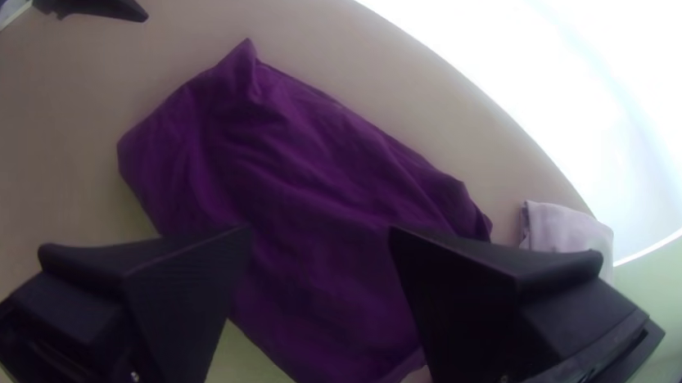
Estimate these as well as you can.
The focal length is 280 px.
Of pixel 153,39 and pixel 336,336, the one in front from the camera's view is pixel 336,336.
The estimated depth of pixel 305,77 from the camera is 28.9 cm.
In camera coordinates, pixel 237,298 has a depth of 15.3 cm.
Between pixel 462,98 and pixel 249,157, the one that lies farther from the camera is pixel 462,98.
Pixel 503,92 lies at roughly 39.0 cm from the camera.
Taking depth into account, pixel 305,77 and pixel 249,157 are 15.1 cm apart.
